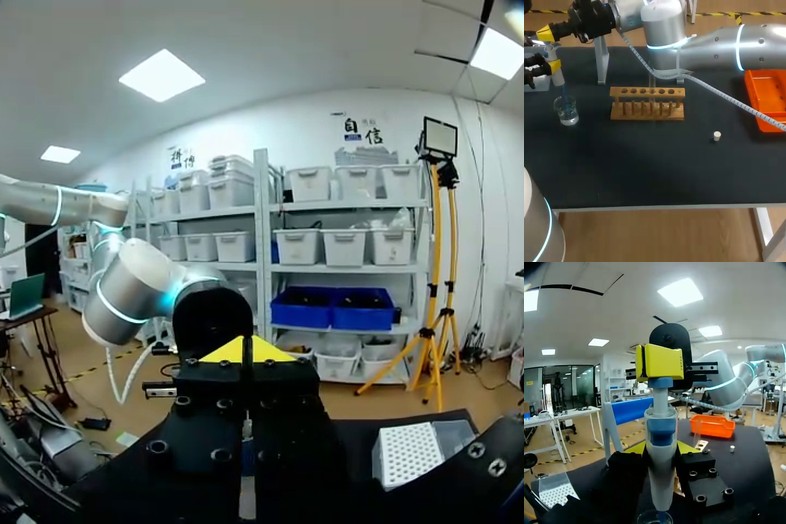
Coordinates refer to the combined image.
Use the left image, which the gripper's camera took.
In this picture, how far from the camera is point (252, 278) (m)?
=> 2.110m
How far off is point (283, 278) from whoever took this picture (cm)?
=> 204.6cm
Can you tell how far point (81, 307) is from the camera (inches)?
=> 112.2in
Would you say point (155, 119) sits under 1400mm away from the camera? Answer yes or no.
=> no
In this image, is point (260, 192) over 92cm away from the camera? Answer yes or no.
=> yes
